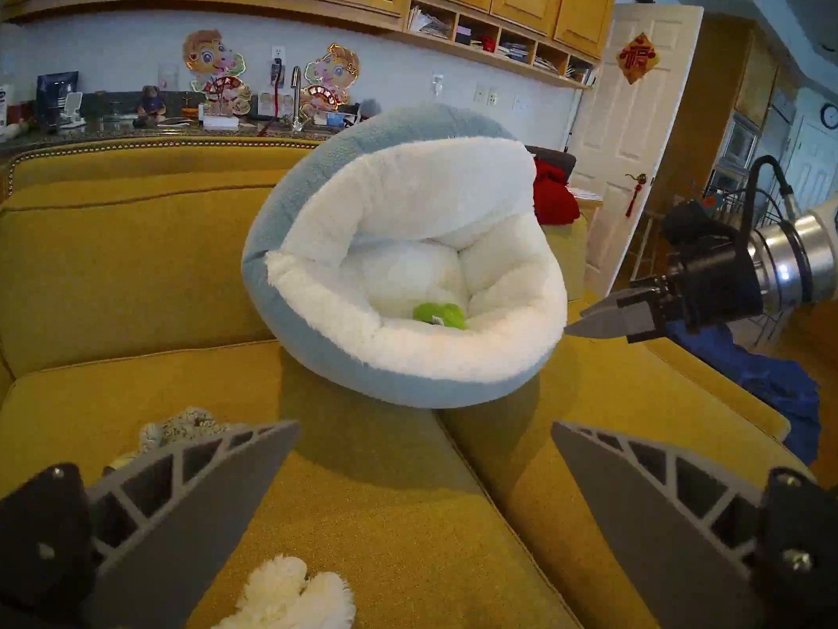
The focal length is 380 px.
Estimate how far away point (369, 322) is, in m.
0.39
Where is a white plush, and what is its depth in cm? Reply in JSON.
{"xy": [420, 221], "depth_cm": 47.8}
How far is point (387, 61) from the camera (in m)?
1.90
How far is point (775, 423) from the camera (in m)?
0.70
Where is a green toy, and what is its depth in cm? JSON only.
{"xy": [448, 314], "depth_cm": 51.7}
